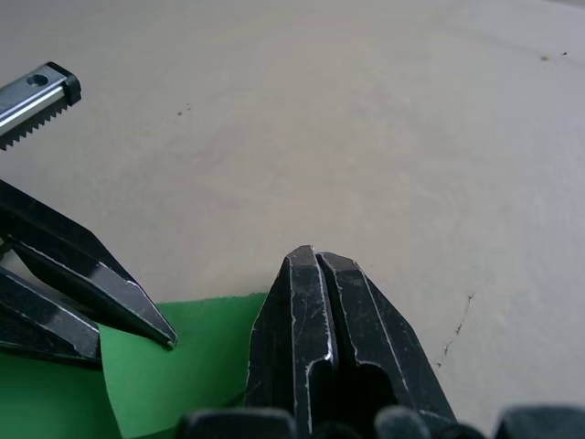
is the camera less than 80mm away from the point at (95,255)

no

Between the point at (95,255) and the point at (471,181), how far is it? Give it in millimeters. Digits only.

129

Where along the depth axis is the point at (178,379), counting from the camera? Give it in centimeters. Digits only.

9.6

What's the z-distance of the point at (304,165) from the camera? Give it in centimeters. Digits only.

14.4

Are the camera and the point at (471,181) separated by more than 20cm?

no

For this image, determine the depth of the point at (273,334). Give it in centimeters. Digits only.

6.5

